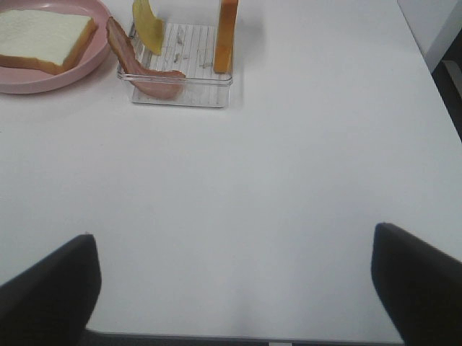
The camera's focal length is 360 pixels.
What's the approach-axis offset to the bacon strip from the fingertips (inches)? Roughly is fine.
Answer:
About 13 in along the axis.
lateral offset of the bacon strip from the gripper fingers (inches)? Roughly is fine.
Answer:
Best guess: 3 in to the left.
